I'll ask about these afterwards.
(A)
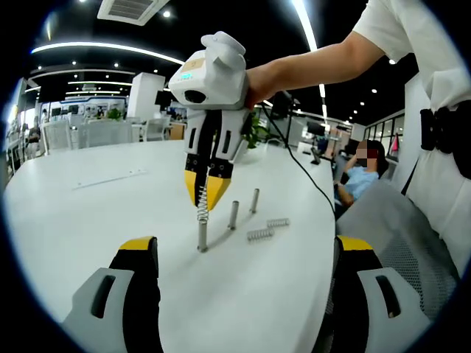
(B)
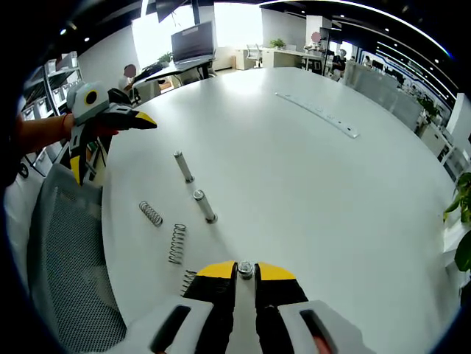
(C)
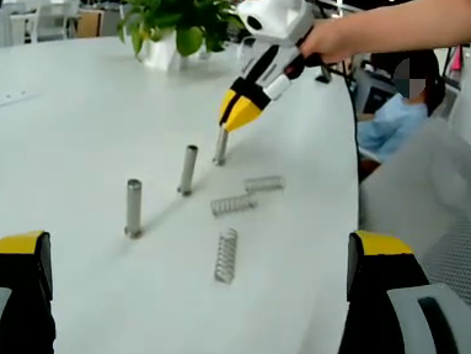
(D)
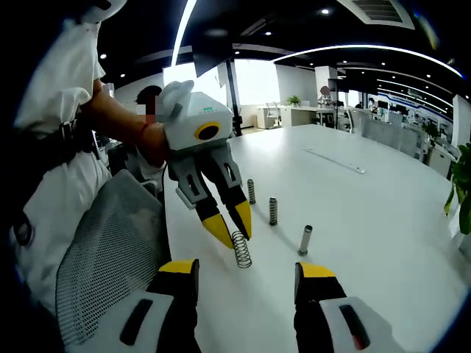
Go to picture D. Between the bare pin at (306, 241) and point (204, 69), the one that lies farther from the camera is point (204, 69).
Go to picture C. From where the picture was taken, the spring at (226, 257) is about 230 mm away.
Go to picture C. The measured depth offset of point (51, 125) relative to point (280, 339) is 139 mm.
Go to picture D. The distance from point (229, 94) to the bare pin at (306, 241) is 1048 mm.
